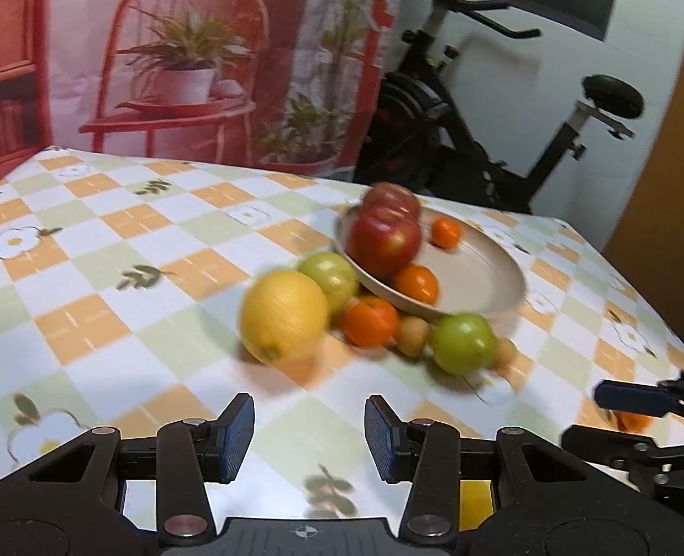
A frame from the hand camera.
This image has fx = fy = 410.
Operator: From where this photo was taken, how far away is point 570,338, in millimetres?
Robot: ~363 mm.
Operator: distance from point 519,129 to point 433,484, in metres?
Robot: ~1.574 m.
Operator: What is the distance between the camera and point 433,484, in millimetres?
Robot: ~71 mm.
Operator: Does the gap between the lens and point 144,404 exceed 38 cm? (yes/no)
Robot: No.
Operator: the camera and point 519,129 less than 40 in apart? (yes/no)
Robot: No.
